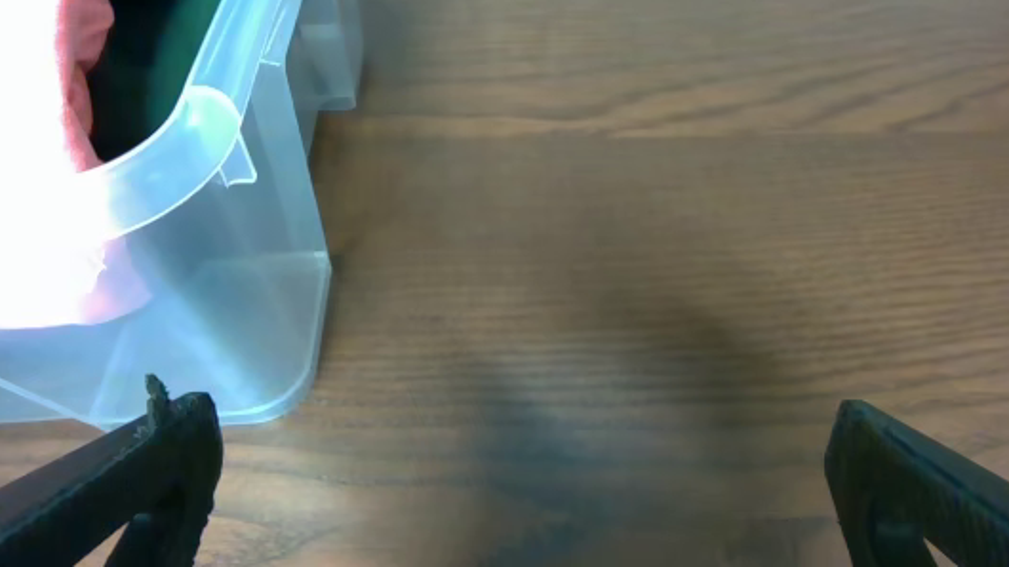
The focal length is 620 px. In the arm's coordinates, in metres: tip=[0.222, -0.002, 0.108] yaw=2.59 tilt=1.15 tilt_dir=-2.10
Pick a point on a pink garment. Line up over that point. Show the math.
Pink garment: at (21, 269)
Where the gripper would land: below the image
Error right in the image: about -0.111 m
Error up in the image: about 0.045 m
Image right, in the arm's axes = (cos(yaw), sin(yaw)) = (cos(2.59), sin(2.59)) = (-0.852, 0.524)
Image up, in the arm's axes = (-sin(yaw), cos(yaw)) = (-0.524, -0.852)
Move = error right * image right + error up * image up = -0.111 * (-0.852, 0.524) + 0.045 * (-0.524, -0.852) = (0.071, -0.097) m
Target = tip + move = (0.222, -0.002) + (0.071, -0.097) = (0.293, -0.099) m
Length of the move = sqrt(0.071^2 + (-0.097)^2) = 0.120 m
Lined up before moving (within 0.02 m)? 0.120 >= 0.02, so no
